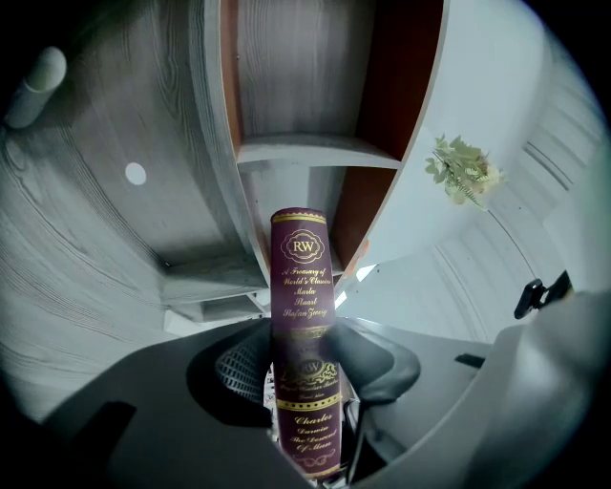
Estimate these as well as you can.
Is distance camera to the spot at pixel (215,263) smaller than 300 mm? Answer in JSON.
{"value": false}

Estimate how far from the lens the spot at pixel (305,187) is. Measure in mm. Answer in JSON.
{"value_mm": 307}

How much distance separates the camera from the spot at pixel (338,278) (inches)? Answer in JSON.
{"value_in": 17.6}

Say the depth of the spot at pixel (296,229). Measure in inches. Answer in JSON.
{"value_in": 4.3}

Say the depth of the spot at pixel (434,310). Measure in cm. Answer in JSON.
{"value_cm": 147.8}

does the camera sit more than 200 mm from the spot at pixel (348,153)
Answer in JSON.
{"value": false}

